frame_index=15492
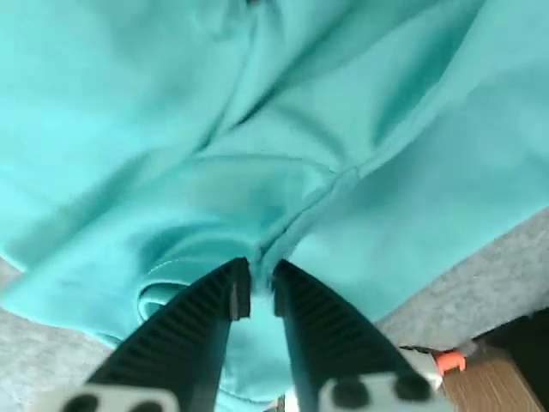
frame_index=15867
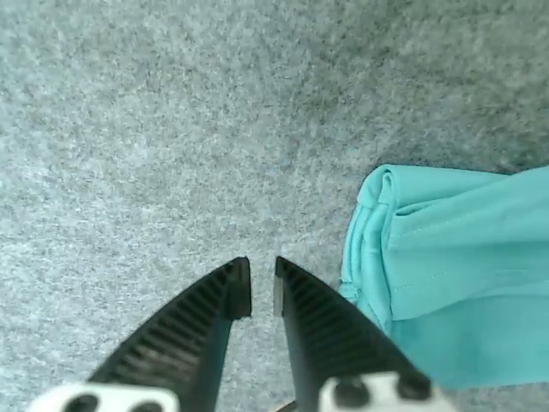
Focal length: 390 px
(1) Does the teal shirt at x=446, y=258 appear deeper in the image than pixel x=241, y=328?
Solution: No.
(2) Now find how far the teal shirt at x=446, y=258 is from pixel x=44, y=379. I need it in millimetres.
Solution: ~241 millimetres
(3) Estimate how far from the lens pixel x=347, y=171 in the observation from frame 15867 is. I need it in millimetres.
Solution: About 178 millimetres from the camera.
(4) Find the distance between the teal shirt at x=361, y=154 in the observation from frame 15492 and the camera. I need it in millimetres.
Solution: Its depth is about 137 millimetres.
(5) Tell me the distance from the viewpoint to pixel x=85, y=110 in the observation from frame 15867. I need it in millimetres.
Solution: It's about 159 millimetres away.
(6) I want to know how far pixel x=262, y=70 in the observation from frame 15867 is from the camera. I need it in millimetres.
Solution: Maybe 154 millimetres.
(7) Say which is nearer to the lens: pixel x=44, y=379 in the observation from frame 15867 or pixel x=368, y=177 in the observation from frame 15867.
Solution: Closer: pixel x=368, y=177 in the observation from frame 15867
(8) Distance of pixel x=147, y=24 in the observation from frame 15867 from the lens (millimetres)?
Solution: The camera is 145 millimetres from pixel x=147, y=24 in the observation from frame 15867.
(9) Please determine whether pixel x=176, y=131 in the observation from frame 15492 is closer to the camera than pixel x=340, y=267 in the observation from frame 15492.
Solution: Yes.
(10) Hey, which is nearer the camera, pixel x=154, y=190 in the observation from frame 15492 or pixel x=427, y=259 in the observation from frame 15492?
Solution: pixel x=154, y=190 in the observation from frame 15492
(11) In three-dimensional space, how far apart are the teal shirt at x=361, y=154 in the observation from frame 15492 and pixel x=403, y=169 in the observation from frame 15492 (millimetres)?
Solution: Approximately 21 millimetres.
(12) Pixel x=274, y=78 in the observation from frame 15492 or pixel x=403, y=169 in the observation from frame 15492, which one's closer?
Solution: Closer: pixel x=274, y=78 in the observation from frame 15492
